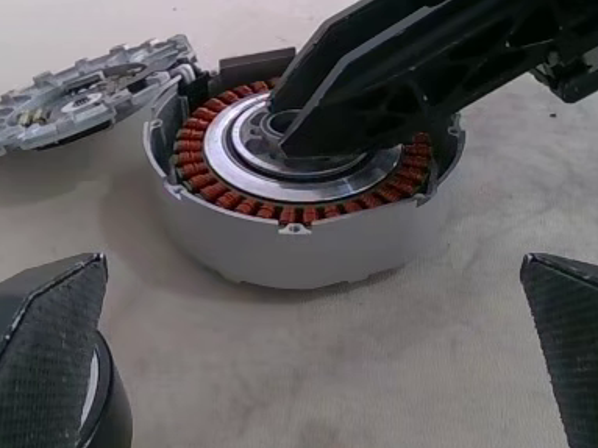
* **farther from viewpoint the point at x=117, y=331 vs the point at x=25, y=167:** the point at x=25, y=167
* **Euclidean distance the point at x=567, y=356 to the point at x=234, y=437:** 8 cm
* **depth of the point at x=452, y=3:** 15 cm
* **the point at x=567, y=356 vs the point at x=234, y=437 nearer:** the point at x=567, y=356
